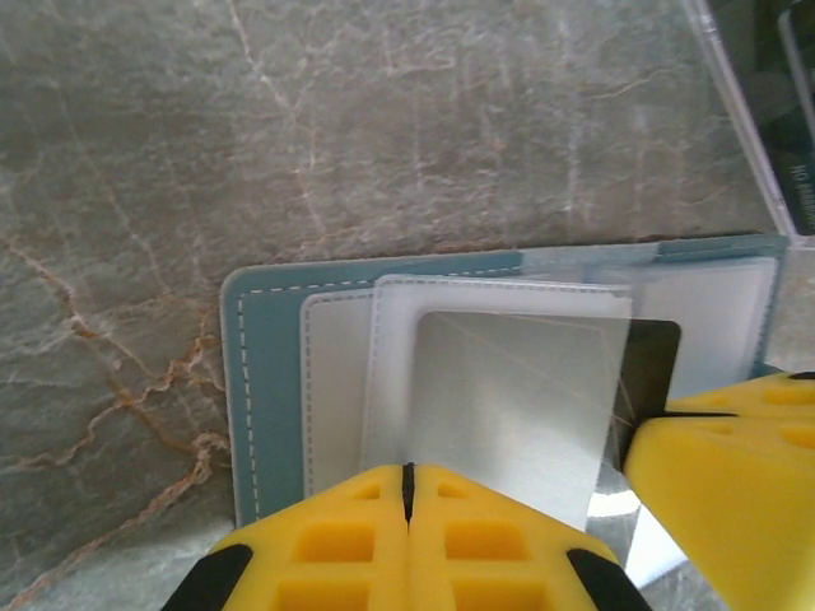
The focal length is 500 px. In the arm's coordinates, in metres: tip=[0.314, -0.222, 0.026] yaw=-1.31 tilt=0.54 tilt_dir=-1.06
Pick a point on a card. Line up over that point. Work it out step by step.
Card: pixel (652, 363)
Spot straight below the gripper: (384, 465)
Offset right in the image ≈ 0.053 m
Offset up in the image ≈ 0.017 m
Image right, in the arm's axes = (cos(yaw), sin(yaw)) = (cos(-1.31), sin(-1.31)) = (0.258, -0.966)
Image up, in the arm's axes = (-sin(yaw), cos(yaw)) = (0.966, 0.258)
Move = offset right × image right + offset up × image up = 0.053 × (0.258, -0.966) + 0.017 × (0.966, 0.258) = (0.030, -0.047) m
New position = tip + move = (0.314, -0.222) + (0.030, -0.047) = (0.344, -0.269) m
Length of the move = √(0.030² + (-0.047)²) = 0.056 m
Lined up to begin with (within 0.02 m)? 0.056 ≥ 0.02, so no
